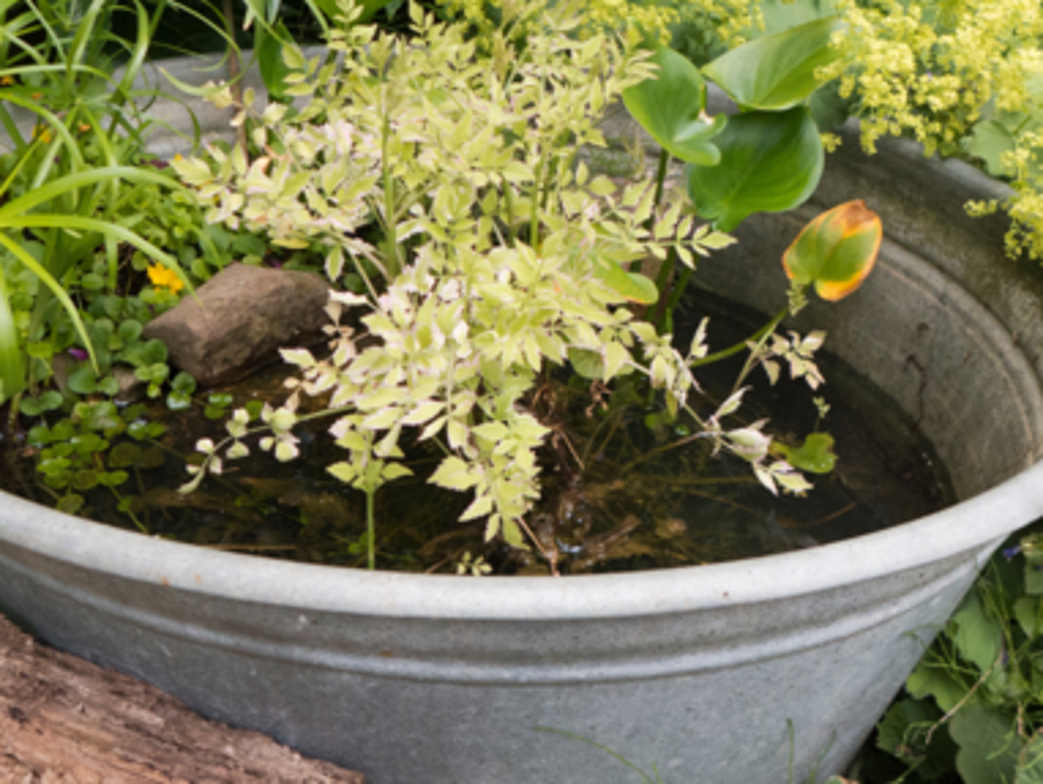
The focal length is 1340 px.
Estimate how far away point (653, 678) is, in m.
0.698
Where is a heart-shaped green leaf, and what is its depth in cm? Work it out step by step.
Position in the image: (776, 66)
Edge pixels: (724, 88), (842, 28)
Size in pixels = √((842 - 724)² + (88 - 28)²) = 132 px
Real size ≈ 8.4 cm
Depth = focal length × real size / size in pixels = 1340 × 8.4 / 132 = 85.3 cm
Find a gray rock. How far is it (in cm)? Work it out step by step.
Position in the image: (241, 320)
Edge pixels: (167, 348), (329, 288)
Size in pixels = √((329 - 167)² + (348 - 288)²) = 173 px
Real size ≈ 12.7 cm
Depth = focal length × real size / size in pixels = 1340 × 12.7 / 173 = 98.4 cm
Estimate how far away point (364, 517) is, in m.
0.894
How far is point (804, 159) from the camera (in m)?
0.854
